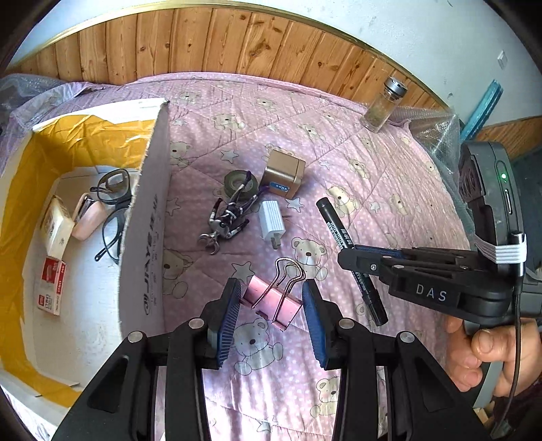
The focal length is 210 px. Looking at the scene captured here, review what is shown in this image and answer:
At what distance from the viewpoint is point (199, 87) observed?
38.9cm

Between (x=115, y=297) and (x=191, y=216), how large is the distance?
14.0 centimetres

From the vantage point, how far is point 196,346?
0.225ft

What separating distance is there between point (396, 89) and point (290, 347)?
0.628 m

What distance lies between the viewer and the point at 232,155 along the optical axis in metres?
0.311

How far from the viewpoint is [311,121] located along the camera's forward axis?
432 mm

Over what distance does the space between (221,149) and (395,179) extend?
399mm

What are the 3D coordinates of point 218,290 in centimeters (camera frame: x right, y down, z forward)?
(-5.8, 6.7, 22.0)

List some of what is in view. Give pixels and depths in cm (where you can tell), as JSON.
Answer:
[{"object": "pink case", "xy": [88, 217]}, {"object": "red-and-white staple packet", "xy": [50, 285]}, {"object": "pink bear-print quilt", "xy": [372, 163], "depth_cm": 42.0}, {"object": "small white box", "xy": [56, 225]}, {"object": "gold cube", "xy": [284, 174], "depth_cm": 26.7}, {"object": "glass shaker jar", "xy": [382, 105]}]

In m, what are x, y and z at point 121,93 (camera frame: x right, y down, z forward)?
(-0.362, -0.330, 0.322)

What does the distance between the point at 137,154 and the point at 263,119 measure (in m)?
0.259

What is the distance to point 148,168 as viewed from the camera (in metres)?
0.138

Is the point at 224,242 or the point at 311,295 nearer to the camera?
the point at 311,295

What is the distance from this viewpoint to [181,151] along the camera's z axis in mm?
292

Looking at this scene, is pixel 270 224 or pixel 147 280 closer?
pixel 147 280

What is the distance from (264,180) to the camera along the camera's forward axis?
27.8cm

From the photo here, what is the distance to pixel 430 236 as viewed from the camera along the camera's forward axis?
14.90 inches

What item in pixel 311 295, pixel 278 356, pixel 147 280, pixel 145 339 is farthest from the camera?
pixel 278 356
